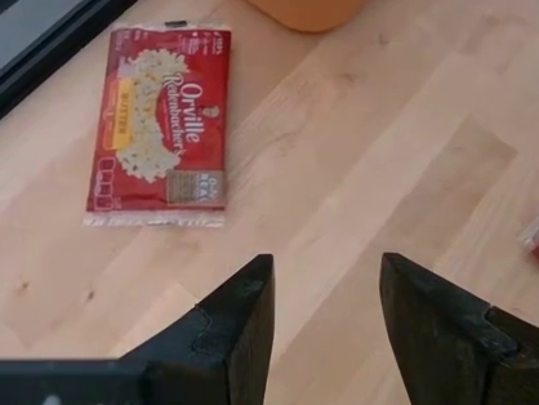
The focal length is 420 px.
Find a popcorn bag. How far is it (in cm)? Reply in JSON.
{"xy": [157, 176], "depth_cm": 31.7}
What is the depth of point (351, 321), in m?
0.296
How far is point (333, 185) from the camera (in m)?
0.327
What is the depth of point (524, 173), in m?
0.328
